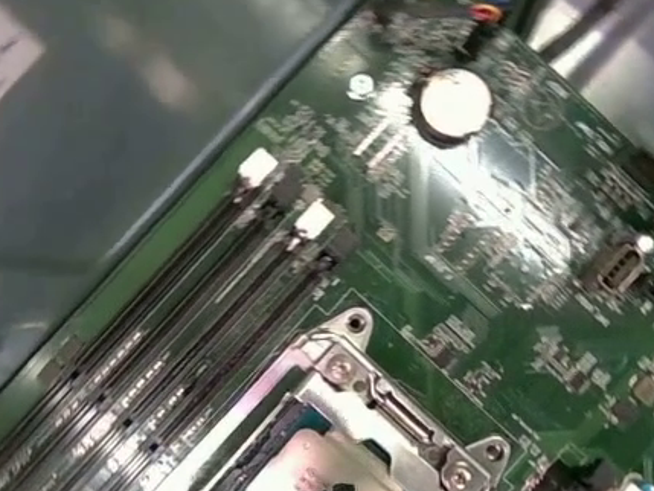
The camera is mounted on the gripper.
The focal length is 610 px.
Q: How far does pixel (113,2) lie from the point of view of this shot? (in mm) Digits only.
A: 82
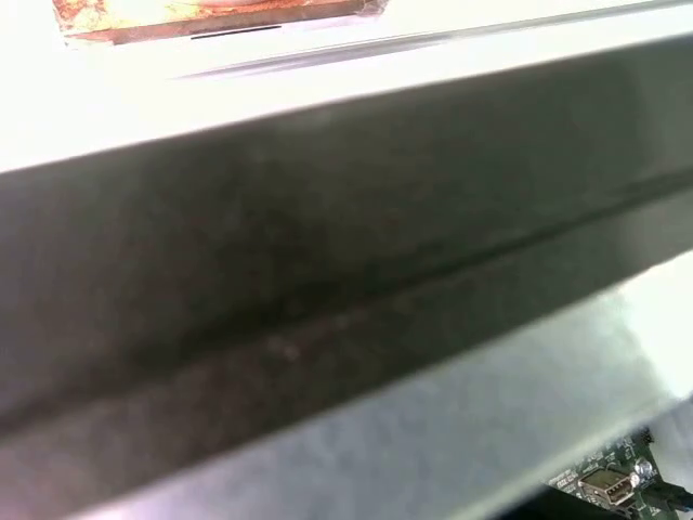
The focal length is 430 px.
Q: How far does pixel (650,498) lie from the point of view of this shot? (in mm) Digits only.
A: 188
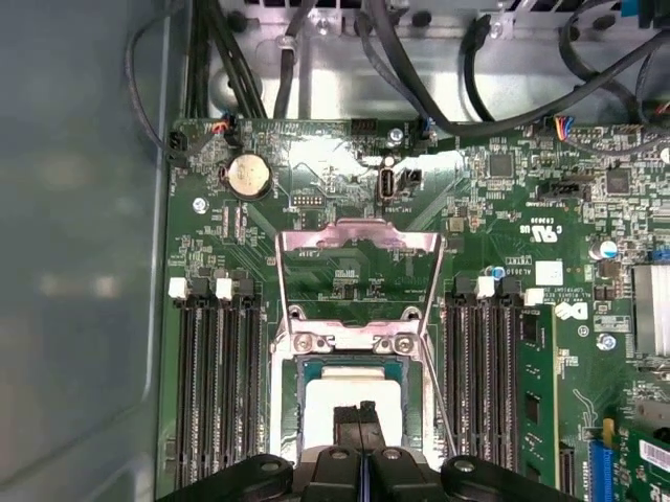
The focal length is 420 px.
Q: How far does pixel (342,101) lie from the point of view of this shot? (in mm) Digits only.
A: 221
